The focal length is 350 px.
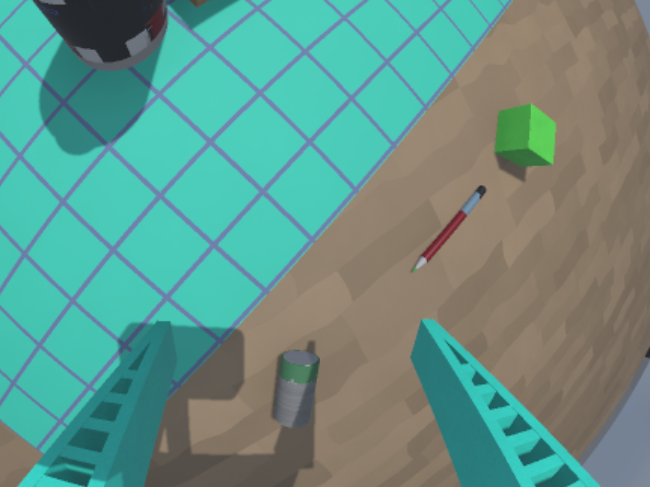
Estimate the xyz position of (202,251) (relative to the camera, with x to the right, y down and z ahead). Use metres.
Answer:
(-0.075, 0.005, 0.207)

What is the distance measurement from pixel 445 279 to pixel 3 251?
32.8cm

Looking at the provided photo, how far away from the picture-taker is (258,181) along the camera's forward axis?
0.214m

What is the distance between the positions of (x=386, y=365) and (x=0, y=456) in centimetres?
34.1

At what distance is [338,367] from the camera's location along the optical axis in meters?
0.255

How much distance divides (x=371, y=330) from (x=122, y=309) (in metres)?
0.177

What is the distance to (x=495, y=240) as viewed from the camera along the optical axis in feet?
0.975

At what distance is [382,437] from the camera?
0.929 ft

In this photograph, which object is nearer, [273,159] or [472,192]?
[273,159]

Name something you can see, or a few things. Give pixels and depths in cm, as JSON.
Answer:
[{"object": "pen", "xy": [451, 226], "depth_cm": 26.7}, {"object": "battery", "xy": [296, 388], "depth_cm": 21.7}]

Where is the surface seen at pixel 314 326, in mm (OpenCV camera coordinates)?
(-7, 58, 243)

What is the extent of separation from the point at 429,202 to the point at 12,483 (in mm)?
435

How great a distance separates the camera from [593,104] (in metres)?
0.355

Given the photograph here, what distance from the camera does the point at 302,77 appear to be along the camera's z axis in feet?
0.708

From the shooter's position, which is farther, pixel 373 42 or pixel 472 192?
pixel 472 192

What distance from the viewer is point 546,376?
0.371 metres

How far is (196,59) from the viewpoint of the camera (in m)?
0.190
